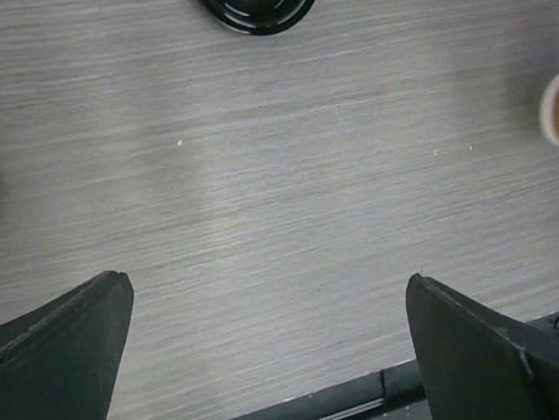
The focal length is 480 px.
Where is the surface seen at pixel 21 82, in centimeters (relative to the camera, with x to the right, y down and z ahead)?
(-16.1, -7.9, 29.9)

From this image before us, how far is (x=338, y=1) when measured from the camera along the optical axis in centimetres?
35.1

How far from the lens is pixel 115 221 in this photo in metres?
0.327

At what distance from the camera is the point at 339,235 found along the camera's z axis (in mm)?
378

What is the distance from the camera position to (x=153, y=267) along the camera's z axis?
1.112 feet

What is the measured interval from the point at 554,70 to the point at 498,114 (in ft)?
0.222

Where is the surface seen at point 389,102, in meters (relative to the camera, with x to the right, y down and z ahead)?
(0.085, -0.083, 0.374)

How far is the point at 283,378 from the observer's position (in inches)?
14.99

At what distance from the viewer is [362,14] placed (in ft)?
1.173

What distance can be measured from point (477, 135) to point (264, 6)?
0.206m

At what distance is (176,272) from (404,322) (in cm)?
19.7

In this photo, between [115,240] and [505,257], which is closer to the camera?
[115,240]

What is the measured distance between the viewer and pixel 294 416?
0.395 m

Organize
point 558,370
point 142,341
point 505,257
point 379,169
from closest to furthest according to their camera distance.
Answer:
1. point 558,370
2. point 142,341
3. point 379,169
4. point 505,257

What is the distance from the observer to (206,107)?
334mm

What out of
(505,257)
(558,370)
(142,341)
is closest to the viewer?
(558,370)

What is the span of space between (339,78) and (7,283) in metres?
0.271

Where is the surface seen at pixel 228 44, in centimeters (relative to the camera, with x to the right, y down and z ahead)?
(-3.5, -11.3, 33.3)

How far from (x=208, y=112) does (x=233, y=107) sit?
0.058 feet

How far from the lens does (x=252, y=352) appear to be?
37.0 centimetres

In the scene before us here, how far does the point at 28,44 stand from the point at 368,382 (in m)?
0.361

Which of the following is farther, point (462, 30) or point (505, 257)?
point (505, 257)
